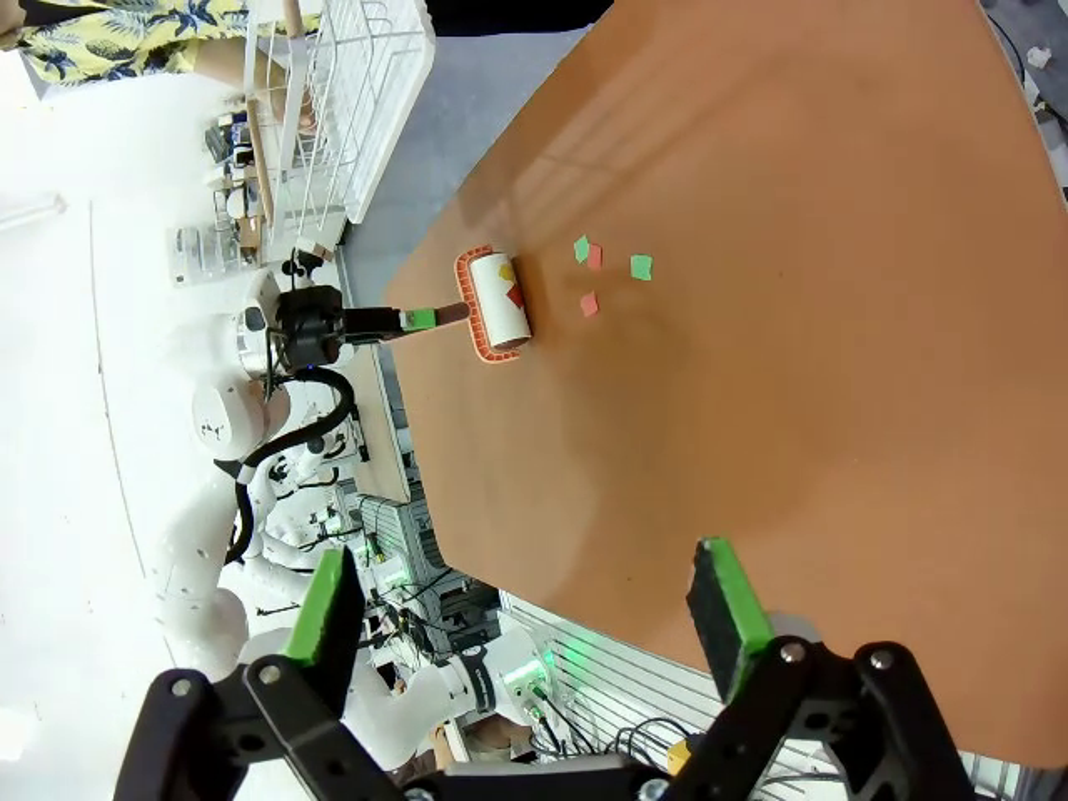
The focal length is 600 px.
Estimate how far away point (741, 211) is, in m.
0.383
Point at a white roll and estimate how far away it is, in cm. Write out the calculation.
Pixel: (498, 292)
Endpoints: (488, 256), (513, 348)
Apparent size = sqrt((513 - 488)^2 + (348 - 256)^2) = 95 px
Real size: about 10.8 cm
Distance = focal length * real size / apparent size = 600 * 10.8 / 95 = 68.2 cm
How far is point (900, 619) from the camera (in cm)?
32.3
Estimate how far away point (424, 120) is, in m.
3.197
